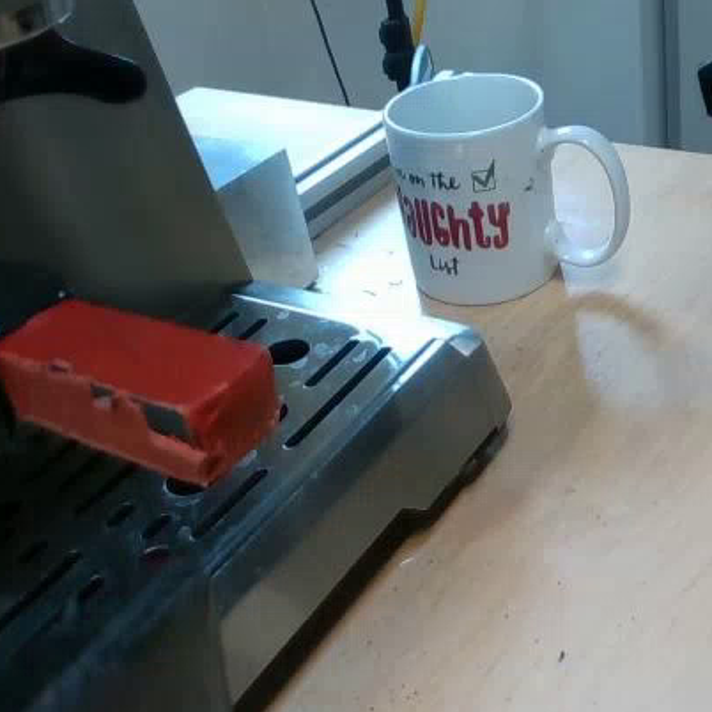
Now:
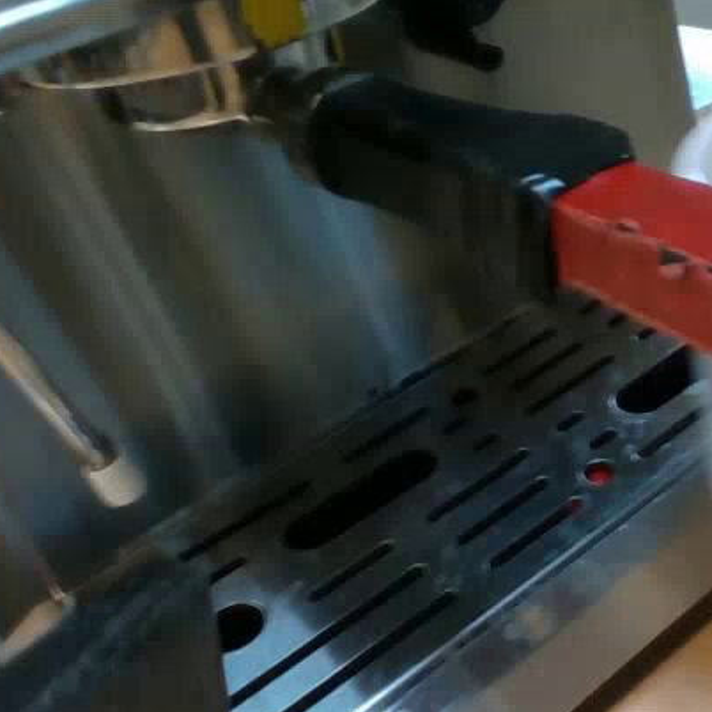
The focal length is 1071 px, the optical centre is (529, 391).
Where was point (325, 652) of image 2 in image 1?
out of view
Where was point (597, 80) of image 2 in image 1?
[102, 175]
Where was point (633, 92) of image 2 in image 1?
[143, 183]
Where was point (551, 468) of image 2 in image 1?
[105, 565]
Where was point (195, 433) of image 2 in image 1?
out of view
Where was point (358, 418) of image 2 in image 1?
out of view
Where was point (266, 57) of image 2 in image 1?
out of view
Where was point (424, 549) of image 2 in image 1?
out of view
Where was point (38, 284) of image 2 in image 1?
out of view
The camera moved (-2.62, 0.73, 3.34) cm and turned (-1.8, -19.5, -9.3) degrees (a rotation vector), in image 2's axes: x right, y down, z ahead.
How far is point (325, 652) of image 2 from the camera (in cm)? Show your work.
In image 1: out of view, so can't triangulate
Depth ≈ 29.5 cm
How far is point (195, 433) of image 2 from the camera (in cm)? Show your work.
In image 1: out of view, so can't triangulate
Depth ≈ 34.4 cm
